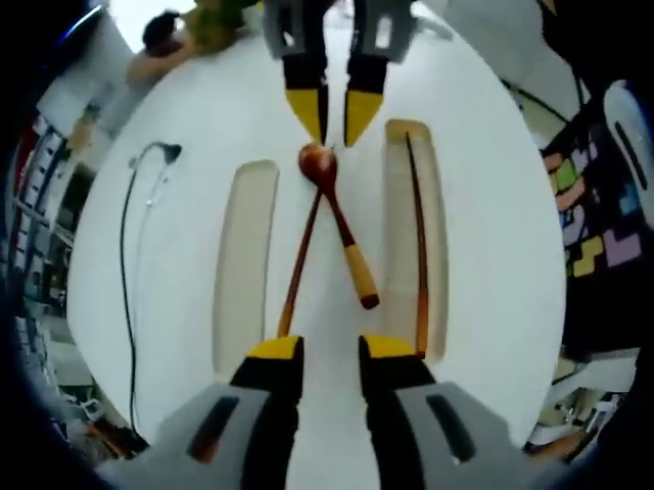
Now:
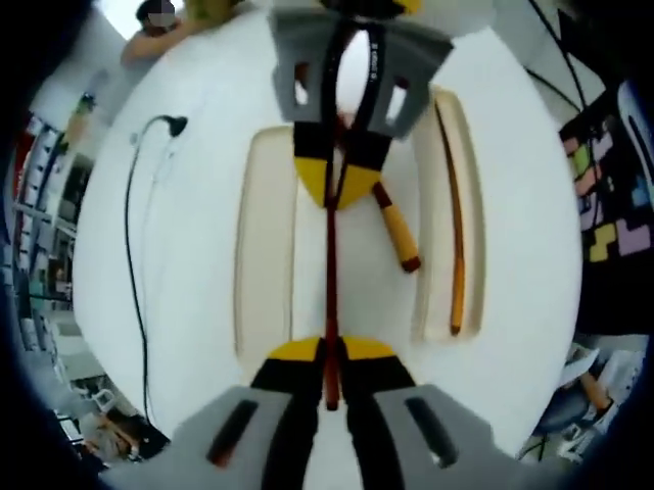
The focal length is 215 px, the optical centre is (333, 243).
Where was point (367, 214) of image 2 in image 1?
[334, 242]
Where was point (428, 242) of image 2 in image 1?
[391, 275]
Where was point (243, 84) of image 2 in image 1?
[233, 116]
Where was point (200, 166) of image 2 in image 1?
[190, 194]
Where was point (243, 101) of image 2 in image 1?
[232, 134]
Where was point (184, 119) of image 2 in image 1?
[178, 147]
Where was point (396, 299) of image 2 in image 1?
[360, 325]
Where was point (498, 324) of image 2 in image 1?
[466, 349]
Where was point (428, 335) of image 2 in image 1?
hidden
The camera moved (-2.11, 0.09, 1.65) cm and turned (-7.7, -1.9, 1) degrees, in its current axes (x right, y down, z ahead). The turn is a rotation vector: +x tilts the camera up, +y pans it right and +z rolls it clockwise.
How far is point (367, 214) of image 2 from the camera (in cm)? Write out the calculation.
Match in image 1: (334, 242)
Lens distortion: small
Corrected for the turn = (334, 242) rotated by (7.7, 1.9, -1) degrees = (341, 213)
Shift in x = 341 - 367 = -26 px
Pixels from centre = 341 - 333 = 8 px
Depth = (focal length × move right - pixels from centre × move ahead) / shift = (215 × (-2.11) - 8 × 1.65) / (-26) = (-453.65 - 13.2) / (-26) = -466.85 / (-26) = 18.0 cm
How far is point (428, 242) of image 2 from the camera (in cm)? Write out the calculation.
Match in image 1: (391, 275)
Lens distortion: too large to triangulate
Estimated depth ≈ 16.4 cm
